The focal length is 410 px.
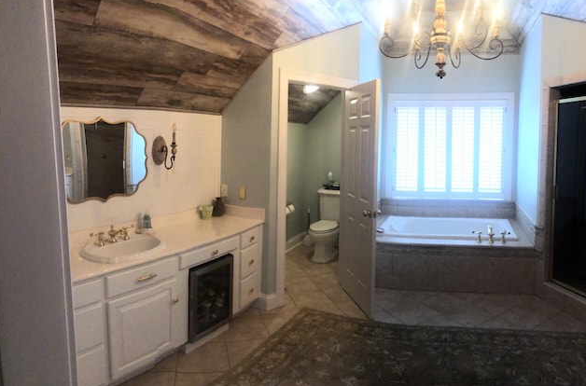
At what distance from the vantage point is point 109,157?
2849mm

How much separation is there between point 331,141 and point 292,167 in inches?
26.4

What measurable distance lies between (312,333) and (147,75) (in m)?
2.22

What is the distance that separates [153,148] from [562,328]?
3500 millimetres

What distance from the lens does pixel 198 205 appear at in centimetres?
361

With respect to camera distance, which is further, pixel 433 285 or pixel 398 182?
pixel 398 182

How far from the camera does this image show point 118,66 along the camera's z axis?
252 cm

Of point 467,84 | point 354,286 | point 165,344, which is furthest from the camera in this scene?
point 467,84

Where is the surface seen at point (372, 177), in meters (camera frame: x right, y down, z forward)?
(0.65, -0.13, 3.35)

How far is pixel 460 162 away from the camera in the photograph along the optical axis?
511 centimetres

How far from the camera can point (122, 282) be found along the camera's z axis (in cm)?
232

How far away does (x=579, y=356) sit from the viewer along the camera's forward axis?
9.23 ft

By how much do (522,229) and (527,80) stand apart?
5.28 ft

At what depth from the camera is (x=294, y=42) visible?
3.39 metres

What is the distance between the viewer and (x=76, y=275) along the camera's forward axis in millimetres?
2112

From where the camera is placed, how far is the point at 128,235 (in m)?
2.88

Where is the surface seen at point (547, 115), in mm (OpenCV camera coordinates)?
(2300, -705, 3703)

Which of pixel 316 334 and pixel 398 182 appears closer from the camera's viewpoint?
pixel 316 334

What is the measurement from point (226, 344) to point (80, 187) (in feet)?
4.85

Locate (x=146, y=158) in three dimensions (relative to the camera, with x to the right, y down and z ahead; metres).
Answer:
(-1.11, -0.26, 3.11)

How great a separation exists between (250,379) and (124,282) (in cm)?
98

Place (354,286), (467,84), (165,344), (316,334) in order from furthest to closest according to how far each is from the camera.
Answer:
(467,84) → (354,286) → (316,334) → (165,344)

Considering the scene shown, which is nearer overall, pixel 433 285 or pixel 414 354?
pixel 414 354
